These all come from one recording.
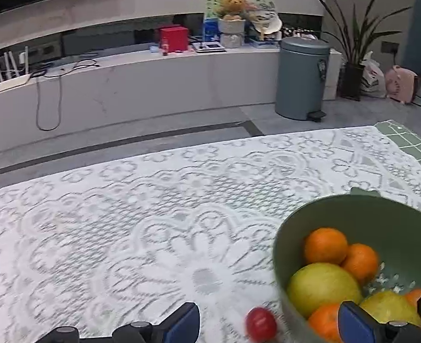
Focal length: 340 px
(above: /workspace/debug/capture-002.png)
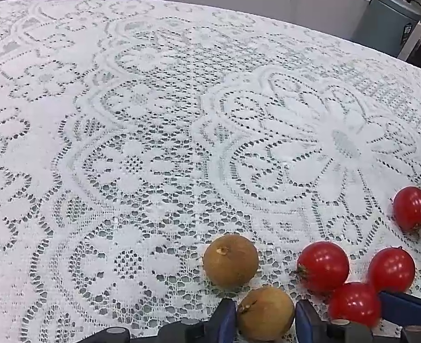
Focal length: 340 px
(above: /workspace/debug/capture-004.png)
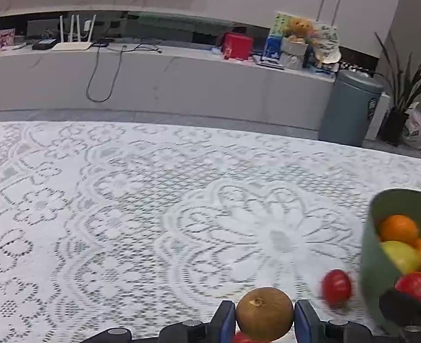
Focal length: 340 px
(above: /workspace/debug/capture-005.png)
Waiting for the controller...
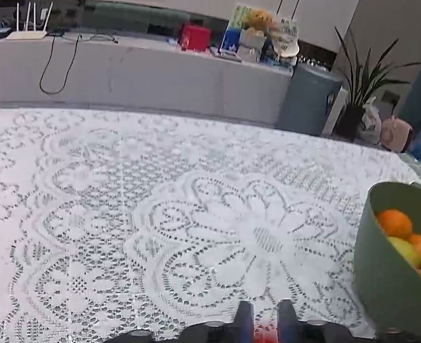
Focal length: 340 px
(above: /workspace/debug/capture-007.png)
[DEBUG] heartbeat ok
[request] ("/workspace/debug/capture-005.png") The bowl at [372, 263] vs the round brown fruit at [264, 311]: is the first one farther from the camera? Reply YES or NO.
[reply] YES
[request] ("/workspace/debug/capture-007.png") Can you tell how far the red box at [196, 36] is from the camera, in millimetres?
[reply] Close to 1704 millimeters.
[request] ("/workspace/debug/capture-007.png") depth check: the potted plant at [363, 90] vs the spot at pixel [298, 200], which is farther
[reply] the potted plant at [363, 90]
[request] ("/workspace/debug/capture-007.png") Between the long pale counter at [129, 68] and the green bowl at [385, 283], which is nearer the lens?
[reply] Looks like the green bowl.
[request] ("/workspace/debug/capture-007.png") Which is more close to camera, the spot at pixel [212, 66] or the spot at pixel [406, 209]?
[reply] Going with the spot at pixel [406, 209].
